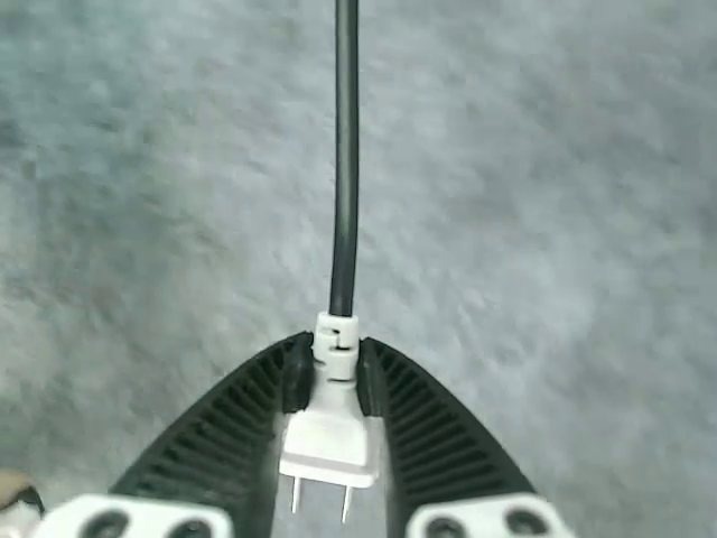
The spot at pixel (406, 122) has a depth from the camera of 189 millimeters.
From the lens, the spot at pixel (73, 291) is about 218 millimeters away.
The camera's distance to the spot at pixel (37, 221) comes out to 208 millimeters.
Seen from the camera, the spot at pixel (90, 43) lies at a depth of 184 millimeters.
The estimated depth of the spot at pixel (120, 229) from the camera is 208 millimeters.
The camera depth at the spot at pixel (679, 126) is 186 millimeters.
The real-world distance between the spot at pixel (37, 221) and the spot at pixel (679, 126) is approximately 251 millimeters.
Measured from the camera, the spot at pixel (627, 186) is 194 millimeters away.
